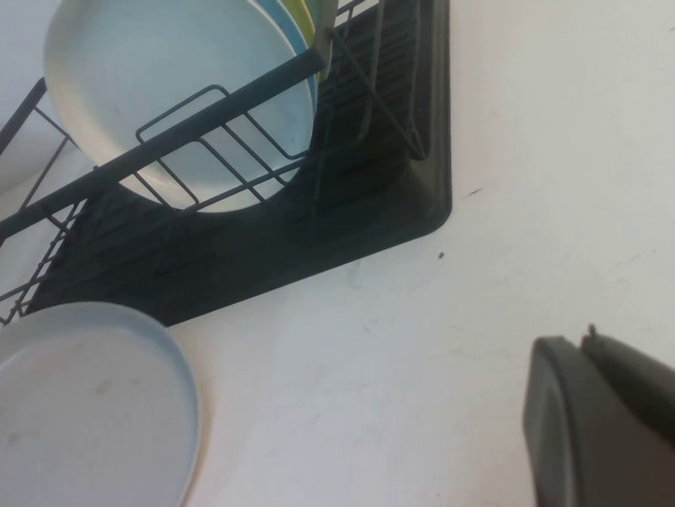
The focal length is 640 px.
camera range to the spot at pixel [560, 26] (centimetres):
42.3
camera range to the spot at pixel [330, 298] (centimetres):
38.7
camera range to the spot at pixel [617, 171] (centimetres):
31.9
